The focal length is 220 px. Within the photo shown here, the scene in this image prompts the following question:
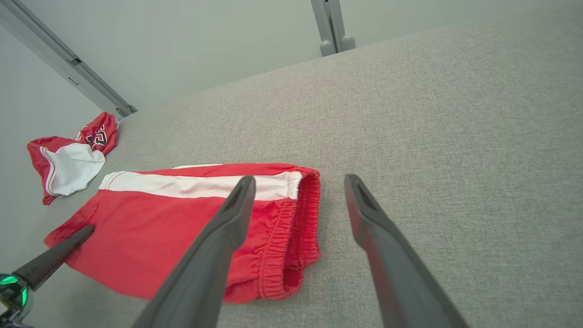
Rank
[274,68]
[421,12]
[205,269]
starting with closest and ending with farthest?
[205,269], [421,12], [274,68]

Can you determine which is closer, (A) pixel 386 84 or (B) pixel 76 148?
(A) pixel 386 84

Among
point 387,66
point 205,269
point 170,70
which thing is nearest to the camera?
point 205,269

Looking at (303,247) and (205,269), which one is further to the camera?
(303,247)

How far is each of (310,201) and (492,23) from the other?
375 mm

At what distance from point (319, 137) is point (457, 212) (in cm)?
15.9

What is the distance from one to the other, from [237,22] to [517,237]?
2.726ft

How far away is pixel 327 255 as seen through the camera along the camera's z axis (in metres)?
0.199

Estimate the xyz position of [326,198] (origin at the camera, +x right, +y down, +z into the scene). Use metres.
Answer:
(0.037, 0.036, 0.228)

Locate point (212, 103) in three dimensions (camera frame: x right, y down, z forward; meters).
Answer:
(-0.157, -0.119, 0.445)

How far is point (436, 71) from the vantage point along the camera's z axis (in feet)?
0.921

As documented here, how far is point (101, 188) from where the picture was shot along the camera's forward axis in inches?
12.57

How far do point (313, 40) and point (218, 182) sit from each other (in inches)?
25.81

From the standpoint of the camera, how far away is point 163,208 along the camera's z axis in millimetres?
265

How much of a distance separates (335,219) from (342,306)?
7.1 centimetres

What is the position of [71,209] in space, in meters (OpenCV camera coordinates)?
(-0.413, 0.088, 0.406)

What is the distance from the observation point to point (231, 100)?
0.422 m

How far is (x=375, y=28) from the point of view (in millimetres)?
671

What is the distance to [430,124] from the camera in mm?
236

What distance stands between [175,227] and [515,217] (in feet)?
1.033

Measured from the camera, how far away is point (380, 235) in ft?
0.240

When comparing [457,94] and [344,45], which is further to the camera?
[344,45]

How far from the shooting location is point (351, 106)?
11.47 inches
